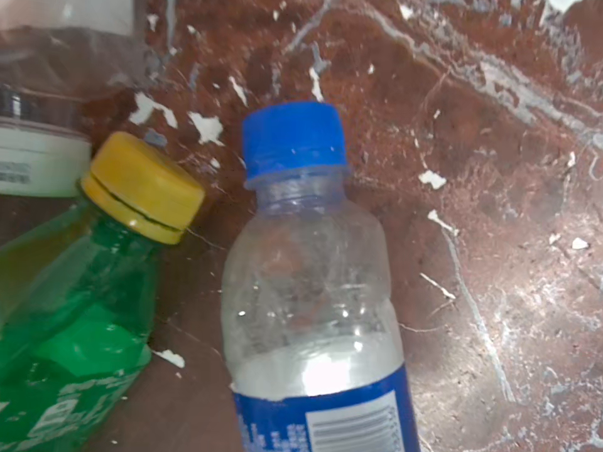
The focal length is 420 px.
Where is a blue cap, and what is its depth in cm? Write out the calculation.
Location: (291, 133)
Edges: (243, 149), (342, 129)
Span in pixels = √((342 − 243)² + (149 − 129)²) = 101 px
Actual span ≈ 2.8 cm
Distance = focal length × actual span / span in pixels = 420 × 2.8 / 101 = 11.6 cm
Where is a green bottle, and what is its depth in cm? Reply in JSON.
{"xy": [27, 353], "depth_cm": 11.0}
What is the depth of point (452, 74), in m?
0.14
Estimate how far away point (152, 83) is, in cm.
15.1
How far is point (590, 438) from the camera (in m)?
0.16
